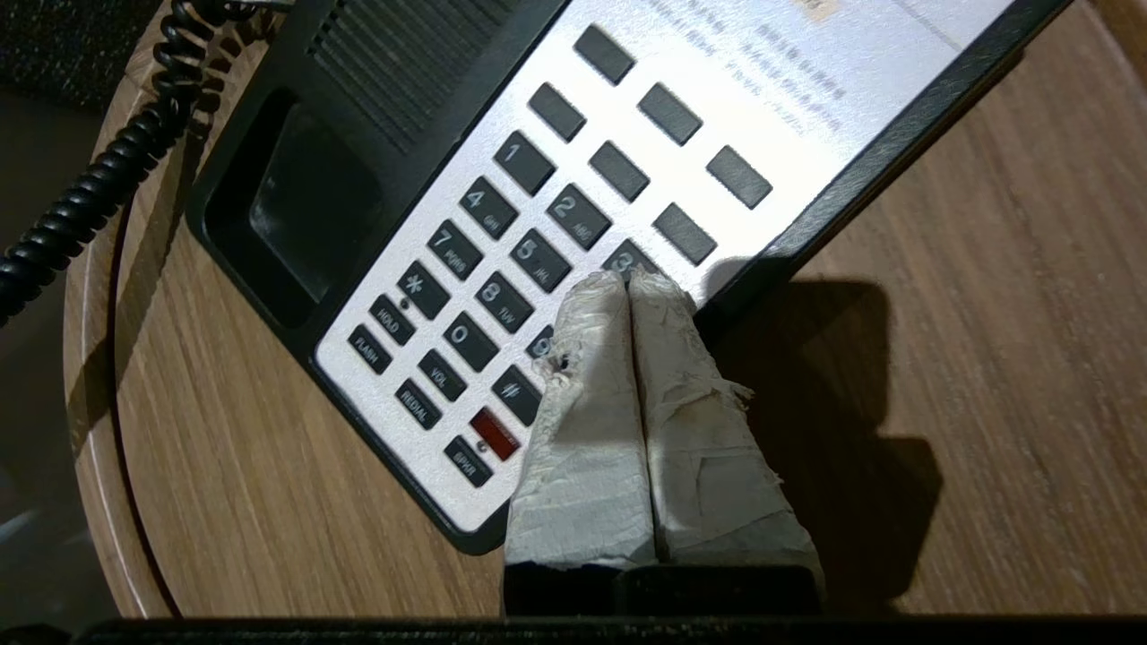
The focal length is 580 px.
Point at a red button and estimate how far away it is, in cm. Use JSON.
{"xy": [499, 440], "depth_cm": 16.3}
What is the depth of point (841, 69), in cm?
12.7
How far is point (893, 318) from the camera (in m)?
0.164
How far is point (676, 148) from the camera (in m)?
0.139
